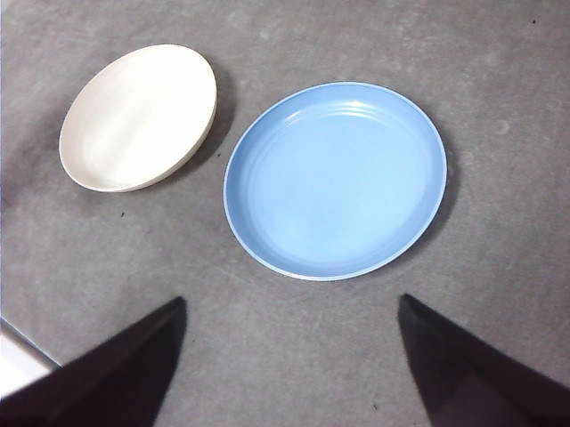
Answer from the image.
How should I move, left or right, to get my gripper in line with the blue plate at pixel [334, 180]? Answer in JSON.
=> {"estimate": "right"}
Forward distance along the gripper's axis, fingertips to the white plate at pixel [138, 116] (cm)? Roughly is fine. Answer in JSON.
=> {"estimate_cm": 39}
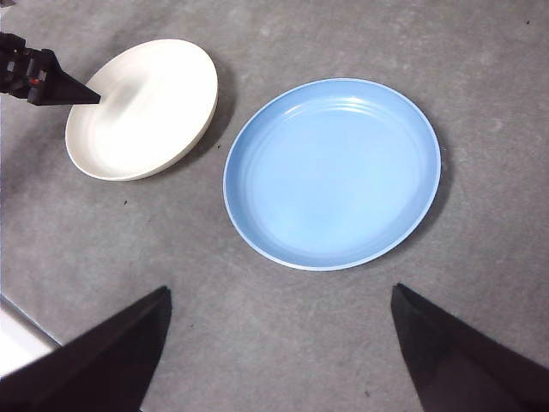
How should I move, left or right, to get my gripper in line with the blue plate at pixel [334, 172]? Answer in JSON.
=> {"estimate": "right"}
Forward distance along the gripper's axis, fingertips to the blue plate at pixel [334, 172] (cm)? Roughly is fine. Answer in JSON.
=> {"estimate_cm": 26}
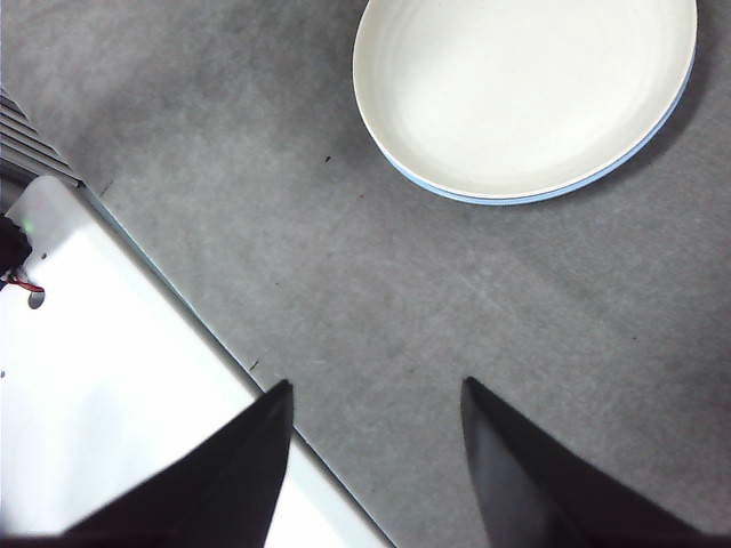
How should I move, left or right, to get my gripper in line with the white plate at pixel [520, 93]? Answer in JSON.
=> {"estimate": "right"}
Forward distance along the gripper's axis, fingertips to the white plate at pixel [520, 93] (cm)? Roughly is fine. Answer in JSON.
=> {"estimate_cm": 25}
